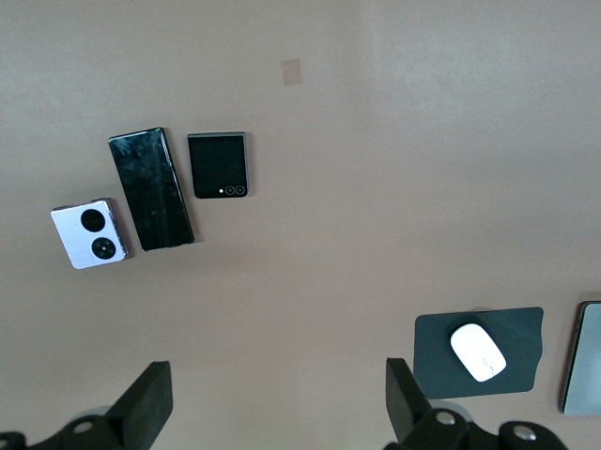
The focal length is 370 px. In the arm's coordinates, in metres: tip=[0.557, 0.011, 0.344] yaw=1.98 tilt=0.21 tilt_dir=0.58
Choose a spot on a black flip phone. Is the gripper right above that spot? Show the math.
Black flip phone: at (141, 154)
Where the gripper would land: (286, 200)
Error right in the image: about -0.185 m
Error up in the image: about 0.067 m
Image right, in the arm's axes = (cos(yaw), sin(yaw)) = (cos(1.98), sin(1.98)) = (-0.398, 0.917)
Image up, in the arm's axes = (-sin(yaw), cos(yaw)) = (-0.917, -0.398)
Move = error right * image right + error up * image up = -0.185 * (-0.398, 0.917) + 0.067 * (-0.917, -0.398) = (0.012, -0.196) m
Target = tip + move = (0.557, 0.011) + (0.012, -0.196) = (0.569, -0.185) m
Length of the move = sqrt(0.012^2 + (-0.196)^2) = 0.196 m
Lined up (within 0.02 m)? 0.196 >= 0.02, so no
